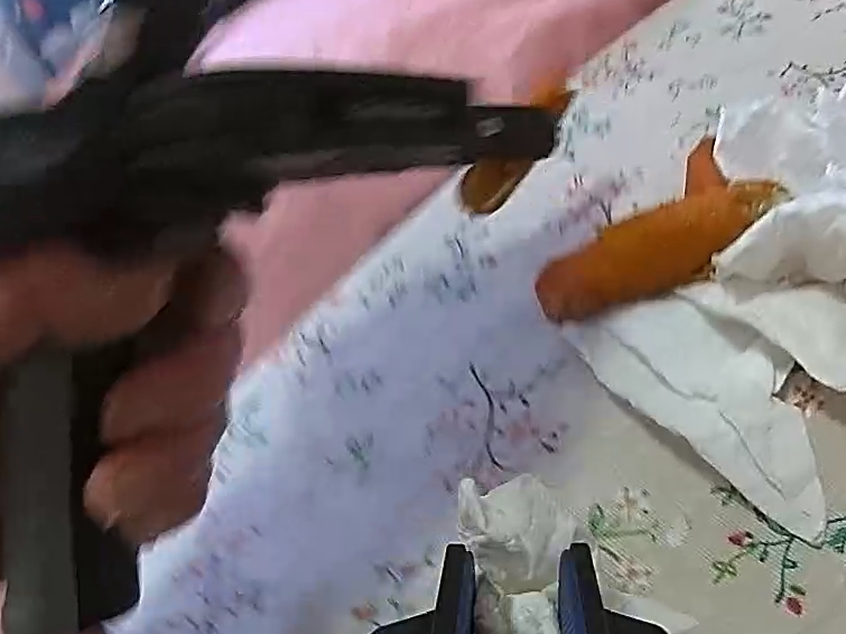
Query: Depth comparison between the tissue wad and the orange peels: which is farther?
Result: the orange peels
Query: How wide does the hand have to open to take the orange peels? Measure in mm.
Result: about 24 mm
